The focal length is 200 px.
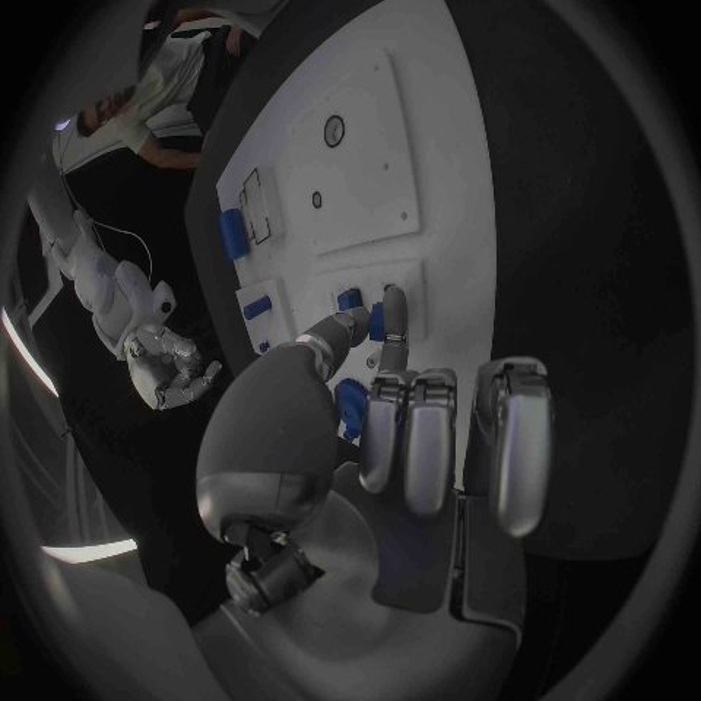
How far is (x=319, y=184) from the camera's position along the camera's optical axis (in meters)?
0.15

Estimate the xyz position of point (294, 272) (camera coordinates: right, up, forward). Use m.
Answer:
(-0.071, 0.075, 0.223)

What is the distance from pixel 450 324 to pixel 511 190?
8.7 centimetres

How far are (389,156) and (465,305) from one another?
0.10m

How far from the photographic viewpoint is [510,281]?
0.10 meters

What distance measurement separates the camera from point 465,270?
4.63 inches

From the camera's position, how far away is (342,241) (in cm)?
15.8

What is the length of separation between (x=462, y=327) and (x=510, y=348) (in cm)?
3.9

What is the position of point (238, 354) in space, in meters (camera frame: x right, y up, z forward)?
(-0.318, -0.005, 0.499)

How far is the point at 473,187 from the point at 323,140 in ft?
0.39

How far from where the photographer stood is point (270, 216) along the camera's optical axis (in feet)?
0.62

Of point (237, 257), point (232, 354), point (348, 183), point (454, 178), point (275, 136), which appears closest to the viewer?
point (454, 178)

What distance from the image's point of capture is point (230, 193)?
0.24 metres

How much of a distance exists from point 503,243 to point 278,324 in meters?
0.26

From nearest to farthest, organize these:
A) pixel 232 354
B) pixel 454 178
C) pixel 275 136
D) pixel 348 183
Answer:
pixel 454 178 < pixel 348 183 < pixel 275 136 < pixel 232 354

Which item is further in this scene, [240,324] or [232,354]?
[232,354]

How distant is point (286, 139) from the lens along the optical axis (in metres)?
0.15

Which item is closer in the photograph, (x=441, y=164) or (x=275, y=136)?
(x=441, y=164)

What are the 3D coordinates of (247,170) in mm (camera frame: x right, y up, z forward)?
(-142, 194, 203)

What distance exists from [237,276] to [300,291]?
0.20 metres

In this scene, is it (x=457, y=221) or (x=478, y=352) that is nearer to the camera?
(x=457, y=221)

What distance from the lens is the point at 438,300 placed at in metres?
0.14

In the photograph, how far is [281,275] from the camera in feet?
0.79
